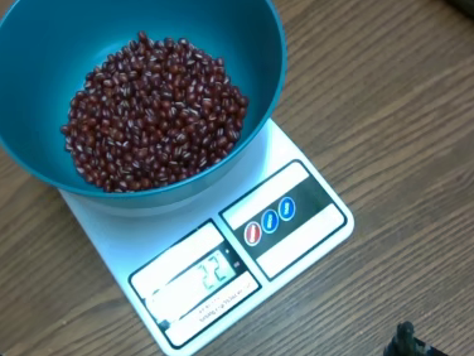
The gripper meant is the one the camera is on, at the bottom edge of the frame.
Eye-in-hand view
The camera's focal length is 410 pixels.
Lining the jaws up with the blue bowl near (22, 119) requires a translation of 0.10 m to the left and 0.01 m up.
Projected onto the approach axis, the distance from the fingertips to the white scale near (285, 220) comes to 0.17 m.
Only counting the approach direction, the blue bowl near (22, 119) is forward of the fingertip plane by 0.17 m.
Compared with the fingertips, the white scale near (285, 220) sits off to the side by 0.06 m to the right.
